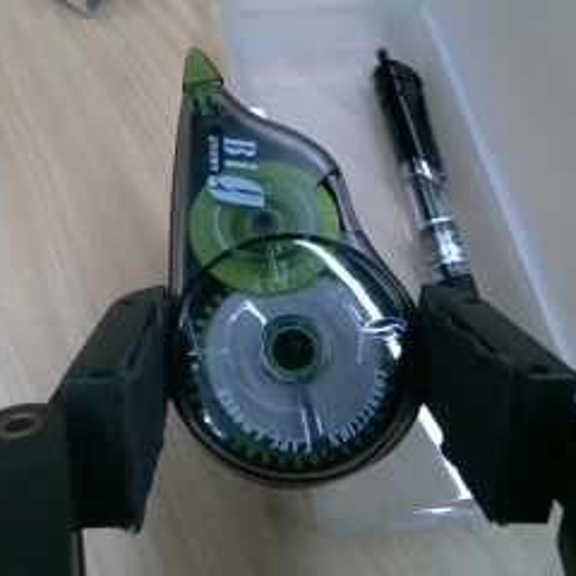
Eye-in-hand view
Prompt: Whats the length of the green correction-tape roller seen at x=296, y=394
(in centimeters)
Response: 6.2

